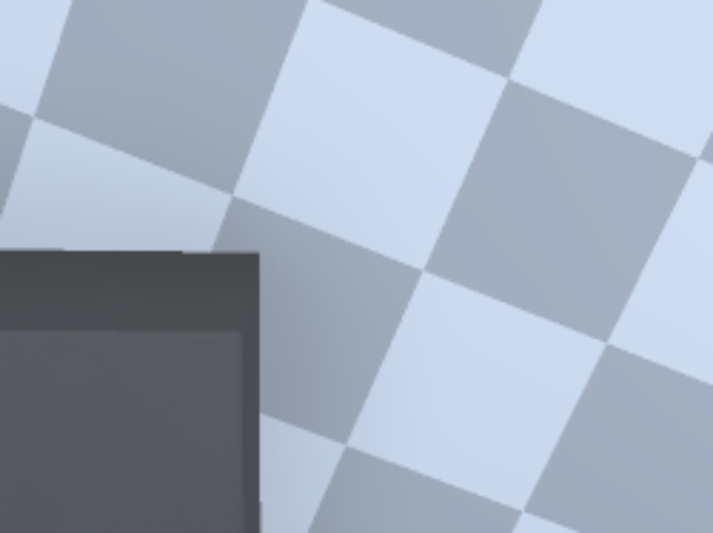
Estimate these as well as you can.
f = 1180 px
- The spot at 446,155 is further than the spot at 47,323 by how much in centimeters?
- roughly 5 cm
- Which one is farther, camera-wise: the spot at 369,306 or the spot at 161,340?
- the spot at 369,306
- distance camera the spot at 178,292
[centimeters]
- roughly 21 cm
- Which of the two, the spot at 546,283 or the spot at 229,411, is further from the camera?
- the spot at 546,283
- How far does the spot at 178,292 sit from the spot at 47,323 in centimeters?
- roughly 3 cm
